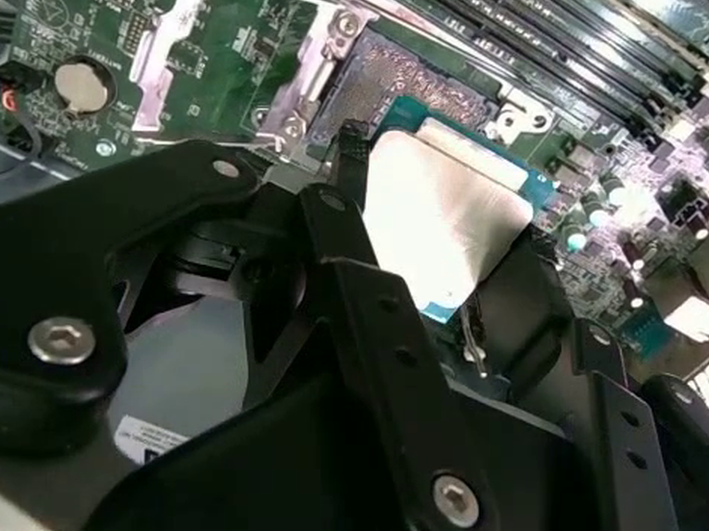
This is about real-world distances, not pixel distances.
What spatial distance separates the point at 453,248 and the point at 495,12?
104mm

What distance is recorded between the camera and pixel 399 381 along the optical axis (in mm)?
73

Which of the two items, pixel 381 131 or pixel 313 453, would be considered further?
pixel 381 131

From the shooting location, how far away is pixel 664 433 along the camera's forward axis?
0.103 metres

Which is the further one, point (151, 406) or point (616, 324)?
point (616, 324)

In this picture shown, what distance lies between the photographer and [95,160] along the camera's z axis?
0.850 feet

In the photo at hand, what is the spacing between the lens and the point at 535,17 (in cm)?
20.4

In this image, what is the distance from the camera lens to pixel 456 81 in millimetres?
220

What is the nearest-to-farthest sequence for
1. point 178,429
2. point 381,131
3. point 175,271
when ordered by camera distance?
point 175,271 → point 381,131 → point 178,429

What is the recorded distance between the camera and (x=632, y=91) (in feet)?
0.707

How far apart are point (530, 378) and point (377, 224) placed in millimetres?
53

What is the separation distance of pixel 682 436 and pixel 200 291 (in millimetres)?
87

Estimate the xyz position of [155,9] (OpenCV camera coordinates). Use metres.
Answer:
(-0.072, -0.093, 0.219)

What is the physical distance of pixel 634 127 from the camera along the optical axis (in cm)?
21.8

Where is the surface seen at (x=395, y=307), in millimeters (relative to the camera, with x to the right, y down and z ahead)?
(6, 6, 85)

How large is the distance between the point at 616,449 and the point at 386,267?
3.26 inches

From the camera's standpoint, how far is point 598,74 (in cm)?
21.3

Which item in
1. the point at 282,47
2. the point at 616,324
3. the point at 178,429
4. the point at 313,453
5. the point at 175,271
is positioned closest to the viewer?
the point at 313,453

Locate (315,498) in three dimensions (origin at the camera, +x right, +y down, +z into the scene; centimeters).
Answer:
(-0.4, 2.5, 6.4)

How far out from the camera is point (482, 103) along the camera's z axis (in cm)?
22.4

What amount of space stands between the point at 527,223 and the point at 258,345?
0.075 m

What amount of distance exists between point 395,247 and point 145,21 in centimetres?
14.1
